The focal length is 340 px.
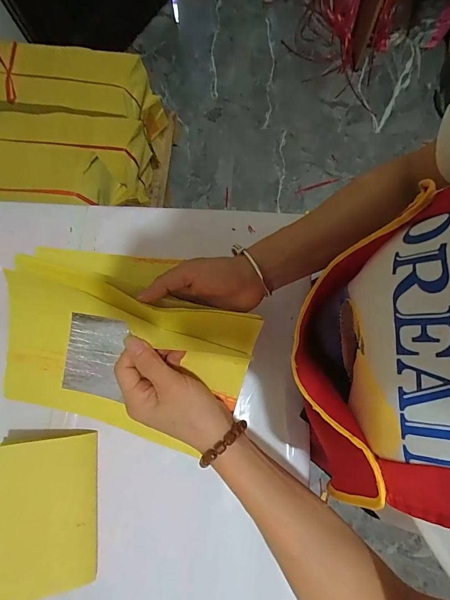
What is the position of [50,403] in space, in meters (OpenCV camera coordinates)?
(-0.177, 0.105, 0.351)

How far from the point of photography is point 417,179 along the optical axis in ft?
0.955

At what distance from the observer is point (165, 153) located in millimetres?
1474

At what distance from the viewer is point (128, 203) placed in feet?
3.315

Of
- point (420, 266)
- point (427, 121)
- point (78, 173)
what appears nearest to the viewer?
point (420, 266)

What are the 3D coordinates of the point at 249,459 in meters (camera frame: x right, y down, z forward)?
(0.020, 0.128, 0.277)

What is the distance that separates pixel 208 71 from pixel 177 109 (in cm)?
30.6

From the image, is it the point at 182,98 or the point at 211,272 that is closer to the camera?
the point at 211,272

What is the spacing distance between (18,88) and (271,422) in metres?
1.335

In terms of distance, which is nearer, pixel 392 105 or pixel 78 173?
pixel 78 173

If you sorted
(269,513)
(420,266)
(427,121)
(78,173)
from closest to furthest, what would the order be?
(420,266), (269,513), (78,173), (427,121)

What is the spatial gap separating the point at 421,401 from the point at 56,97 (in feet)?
4.409

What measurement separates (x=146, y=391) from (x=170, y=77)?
1750 millimetres

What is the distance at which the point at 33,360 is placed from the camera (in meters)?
0.337

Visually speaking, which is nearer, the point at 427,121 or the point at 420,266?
the point at 420,266

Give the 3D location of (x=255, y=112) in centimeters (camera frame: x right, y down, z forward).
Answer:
(14.3, -88.6, 159.6)

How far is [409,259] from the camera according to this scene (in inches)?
7.32

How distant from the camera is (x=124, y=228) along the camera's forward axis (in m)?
0.492

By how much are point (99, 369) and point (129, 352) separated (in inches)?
2.90

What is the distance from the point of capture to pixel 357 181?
323 millimetres

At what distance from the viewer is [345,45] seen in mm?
1627

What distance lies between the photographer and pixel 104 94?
3.614ft

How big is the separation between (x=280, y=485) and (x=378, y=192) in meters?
0.266
